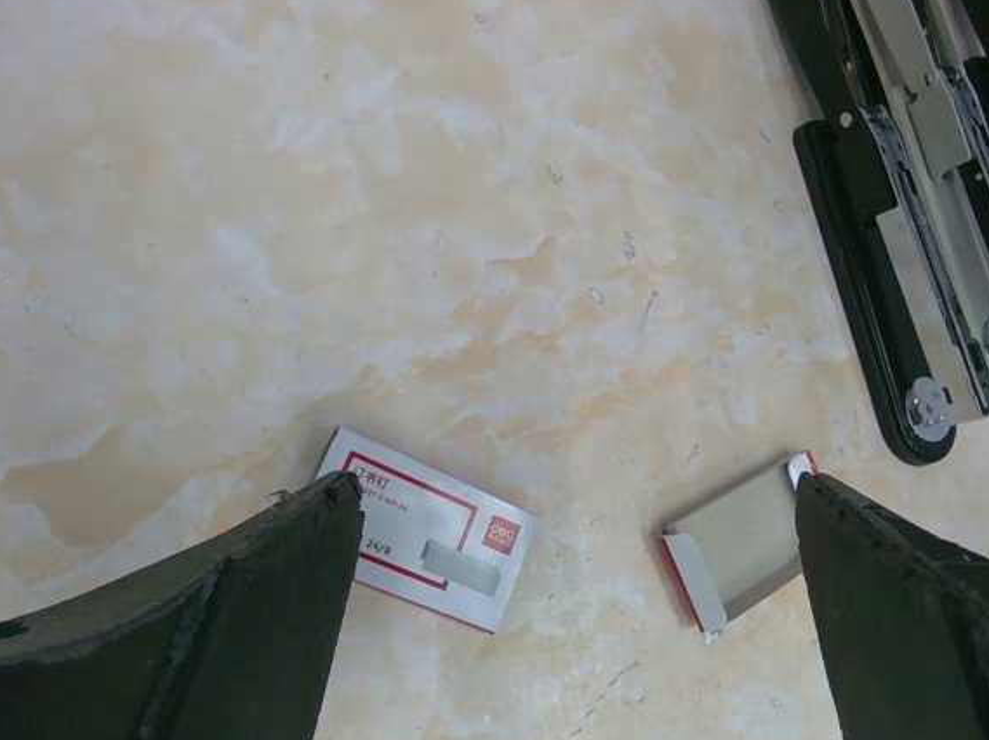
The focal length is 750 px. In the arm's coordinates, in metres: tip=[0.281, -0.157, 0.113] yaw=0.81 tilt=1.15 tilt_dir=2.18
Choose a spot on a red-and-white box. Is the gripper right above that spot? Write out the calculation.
Red-and-white box: at (444, 535)
Going straight down, the gripper lands at: (461, 522)
Offset right in the picture ≈ -0.005 m
Offset up in the picture ≈ -0.003 m
Picture right, in the arm's axes = (cos(yaw), sin(yaw)) = (cos(0.81), sin(0.81)) = (0.689, 0.724)
Picture up, in the arm's axes = (-sin(yaw), cos(yaw)) = (-0.724, 0.689)
Move = offset right × picture right + offset up × picture up = -0.005 × (0.689, 0.724) + (-0.003) × (-0.724, 0.689) = (-0.001, -0.006) m
Goal = tip + move = (0.281, -0.157) + (-0.001, -0.006) = (0.280, -0.163) m
Distance to move = √((-0.001)² + (-0.006)²) = 0.006 m
Lined up (within 0.02 m)? 0.006 < 0.02, so yes
